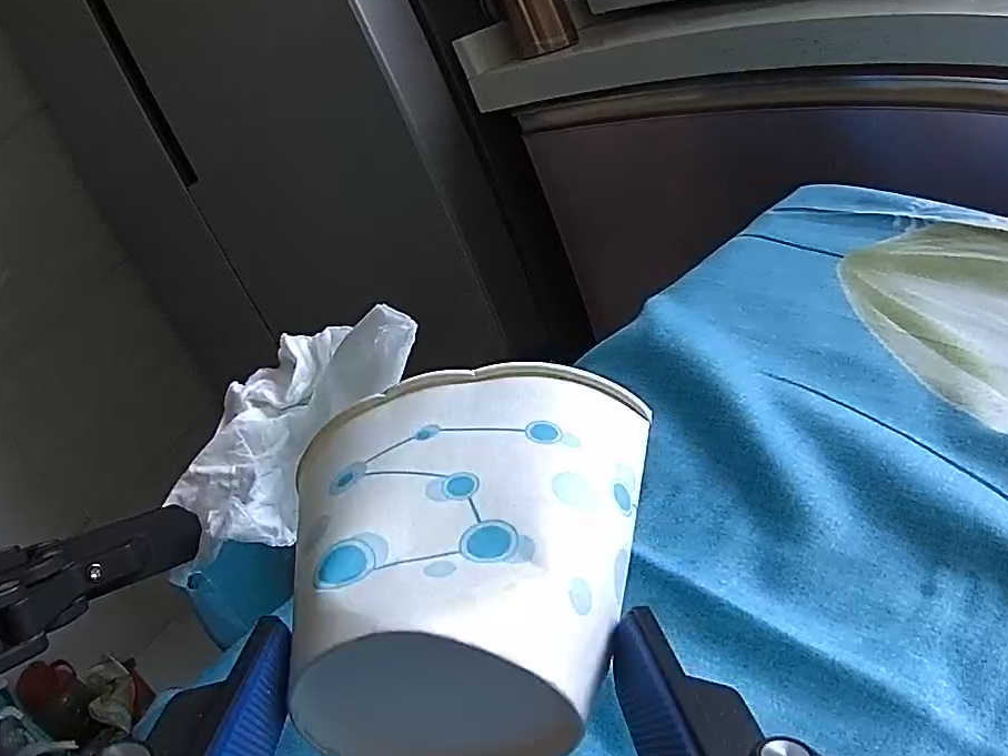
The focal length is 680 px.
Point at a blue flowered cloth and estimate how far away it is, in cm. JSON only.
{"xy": [985, 495], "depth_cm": 15.7}
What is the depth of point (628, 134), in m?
0.569
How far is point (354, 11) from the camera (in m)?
0.540
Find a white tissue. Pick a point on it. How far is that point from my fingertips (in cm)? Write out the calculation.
Where the fingertips would meet: pixel (455, 649), depth ≈ 12.9 cm
White tissue: pixel (238, 485), depth ≈ 19.8 cm
Ahead = object depth - fingertip depth = 19.8 - 12.9 = 6.9 cm
Right of the fingertips ≈ -6.5 cm
Down from the fingertips ≈ -2.9 cm
Total distance = √(ahead² + right² + down²) = √(6.9² + (-6.5)² + (-2.9)²) = 9.9 cm
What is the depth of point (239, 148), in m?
0.801
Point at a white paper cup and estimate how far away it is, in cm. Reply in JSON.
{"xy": [466, 511], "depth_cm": 11.6}
